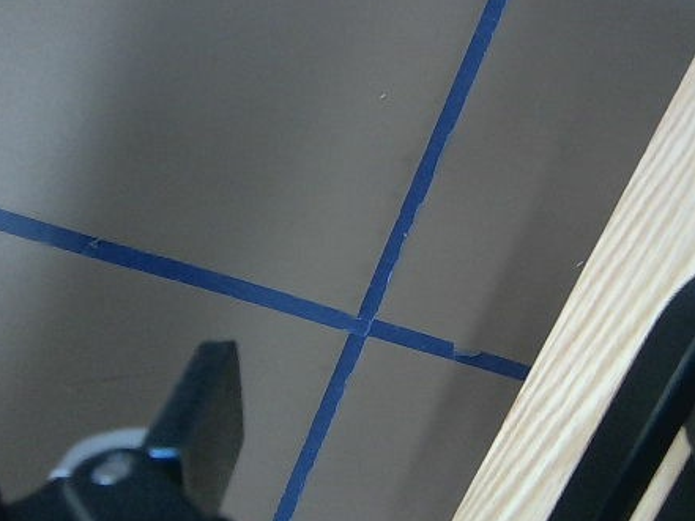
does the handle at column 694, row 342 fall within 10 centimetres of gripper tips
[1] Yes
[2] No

[1]

